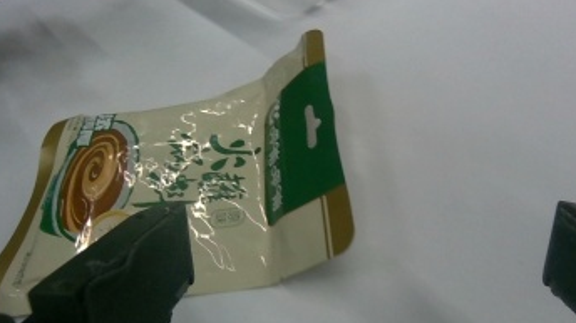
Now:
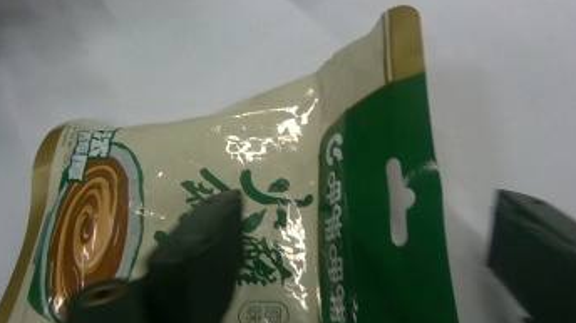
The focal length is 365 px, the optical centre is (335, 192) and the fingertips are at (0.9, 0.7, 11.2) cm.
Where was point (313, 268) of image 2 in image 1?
[261, 187]
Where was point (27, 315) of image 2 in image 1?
[39, 239]
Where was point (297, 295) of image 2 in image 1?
[250, 203]
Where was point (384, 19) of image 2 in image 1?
[303, 37]
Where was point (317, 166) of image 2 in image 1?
[263, 128]
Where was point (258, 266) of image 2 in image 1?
[223, 189]
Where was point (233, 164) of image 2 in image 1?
[205, 130]
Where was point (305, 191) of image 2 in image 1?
[256, 145]
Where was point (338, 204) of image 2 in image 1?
[276, 141]
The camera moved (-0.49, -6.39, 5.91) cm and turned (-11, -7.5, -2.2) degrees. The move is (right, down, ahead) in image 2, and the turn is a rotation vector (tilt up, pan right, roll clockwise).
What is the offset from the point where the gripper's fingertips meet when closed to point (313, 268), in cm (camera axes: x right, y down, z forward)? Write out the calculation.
Match in image 1: (261, 187)
Lens distortion: small
With the camera's turn undone = (261, 187) rotated by (11, 7.5, 2.2) degrees = (310, 115)
Shift in y = 115 - 268 = -153 px
Pixels from centre = 115 - 192 = -77 px
Depth = (focal length * move down - pixels from centre * move ahead) / shift = (365 * (-6.39) - (-77) * 5.91) / (-153) = (-2332.35 - (-455.07)) / (-153) = -1877.28 / (-153) = 12.3 cm
Right of the camera = (x - centre x) * depth / focal length = (313 - 335) * 12.3 / 365 = -0.7 cm
Down from the camera = (y - centre y) * depth / focal length = (268 - 192) * 12.3 / 365 = 2.6 cm
Offset = (right, down, depth) - fingertips = (-0.7, 2.6, 12.3) - (0.9, 0.7, 11.2) = (-1.6, 1.9, 1.1) cm
Between the fingers? no
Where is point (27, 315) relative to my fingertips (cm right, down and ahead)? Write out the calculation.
Match in image 1: (39, 239)
Lens distortion: small
With the camera's turn undone = (39, 239) rotated by (11, 7.5, 2.2) degrees = (112, 158)
Shift in y = 158 - 315 = -157 px
Pixels from centre = 158 - 192 = -34 px
Depth = (focal length * move down - pixels from centre * move ahead) / shift = (365 * (-6.39) - (-34) * 5.91) / (-157) = (-2332.35 - (-200.94)) / (-157) = -2131.41 / (-157) = 13.6 cm
Right of the camera ~ -11.6 cm
Down from the camera ~ 4.7 cm
Offset = (right, down, depth) - fingertips = (-11.6, 4.7, 13.6) - (0.9, 0.7, 11.2) = (-12.5, 4.0, 2.4) cm
Between the fingers? no
